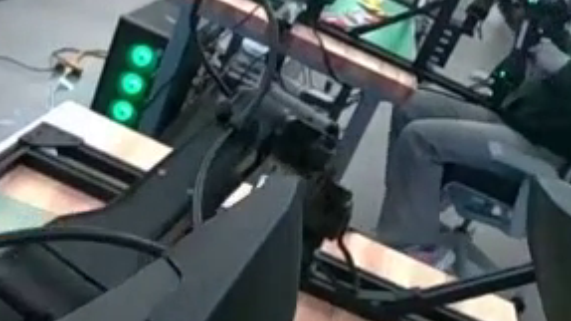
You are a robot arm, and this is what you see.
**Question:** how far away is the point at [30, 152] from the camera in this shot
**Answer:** 0.866m

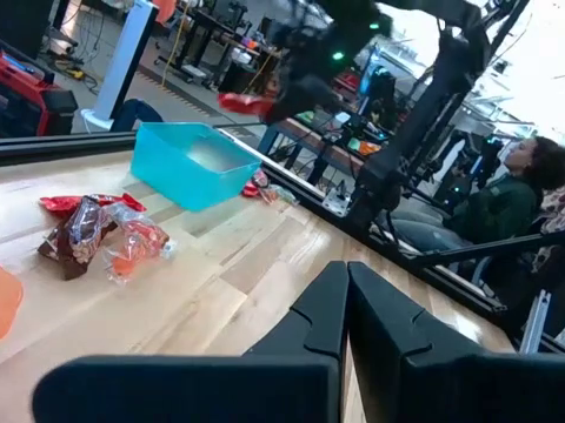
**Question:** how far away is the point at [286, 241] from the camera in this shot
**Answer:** 0.576m

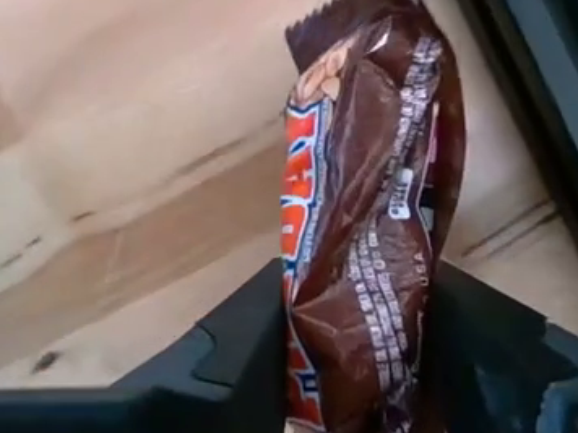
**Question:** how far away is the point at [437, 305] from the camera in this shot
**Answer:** 0.089m

